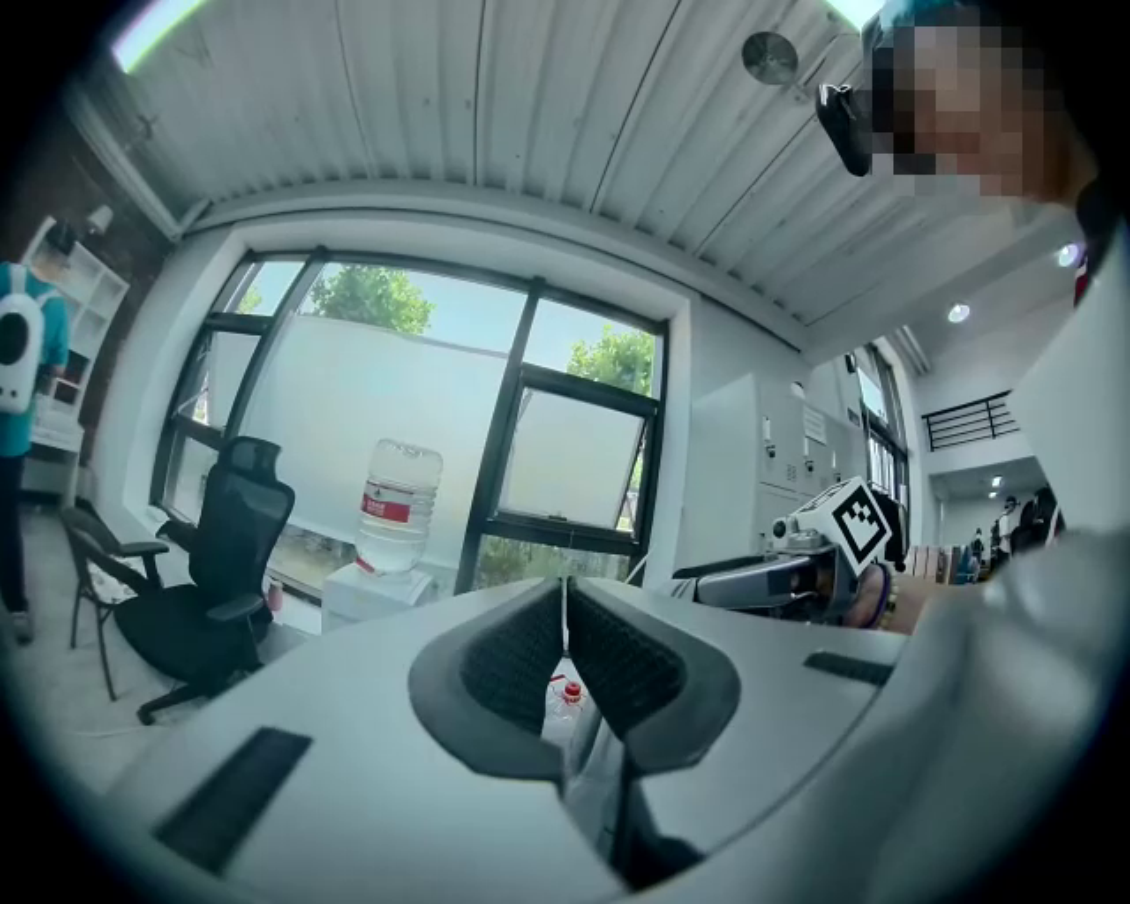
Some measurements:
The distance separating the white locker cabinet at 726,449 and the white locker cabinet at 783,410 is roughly 323 mm.
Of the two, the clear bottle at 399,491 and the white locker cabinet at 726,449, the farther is the white locker cabinet.
